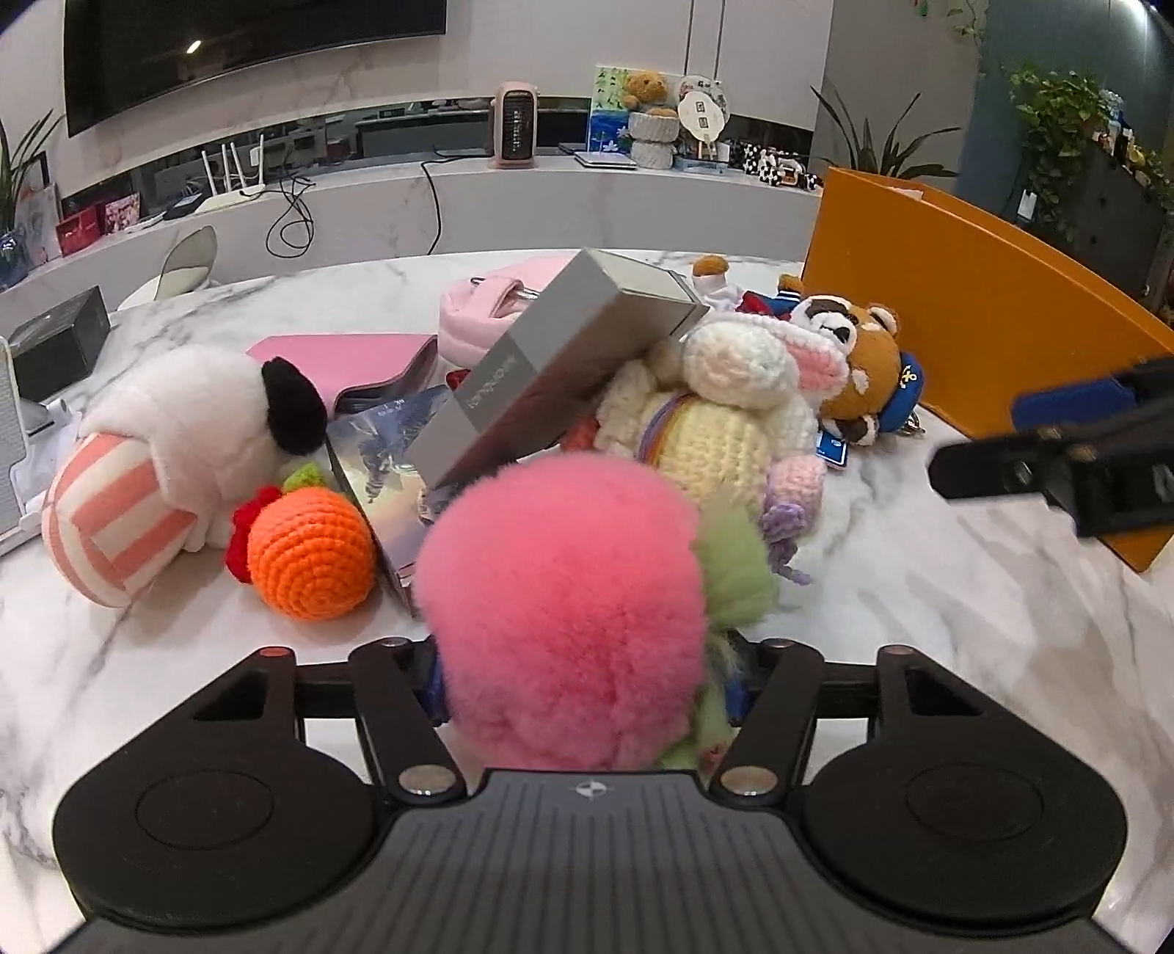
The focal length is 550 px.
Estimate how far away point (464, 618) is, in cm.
10.5
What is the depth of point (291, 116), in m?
1.089
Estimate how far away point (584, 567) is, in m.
0.104
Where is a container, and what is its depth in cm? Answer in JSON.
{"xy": [976, 315], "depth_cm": 24.6}
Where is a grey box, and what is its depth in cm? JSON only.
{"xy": [558, 366], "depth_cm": 13.1}
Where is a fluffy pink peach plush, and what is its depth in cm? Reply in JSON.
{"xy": [558, 609], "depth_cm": 10.1}
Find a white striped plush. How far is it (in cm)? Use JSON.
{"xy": [169, 456], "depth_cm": 13.9}
